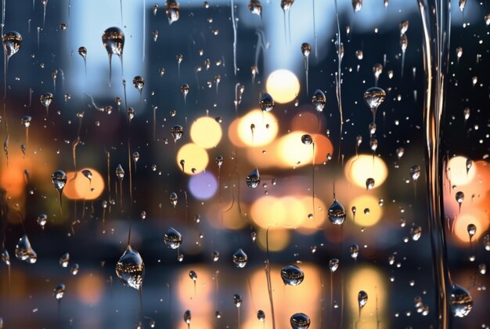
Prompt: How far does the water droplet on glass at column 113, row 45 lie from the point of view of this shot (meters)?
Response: 0.161 meters or so.

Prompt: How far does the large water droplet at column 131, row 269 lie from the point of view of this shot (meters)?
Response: 0.161 meters or so.

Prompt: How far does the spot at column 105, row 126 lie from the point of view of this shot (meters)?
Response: 0.189 meters or so.

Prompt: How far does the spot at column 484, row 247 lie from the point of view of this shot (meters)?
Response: 0.195 meters or so.

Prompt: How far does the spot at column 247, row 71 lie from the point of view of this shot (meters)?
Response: 0.190 meters or so.

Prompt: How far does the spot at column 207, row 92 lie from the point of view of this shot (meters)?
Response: 0.187 meters or so.

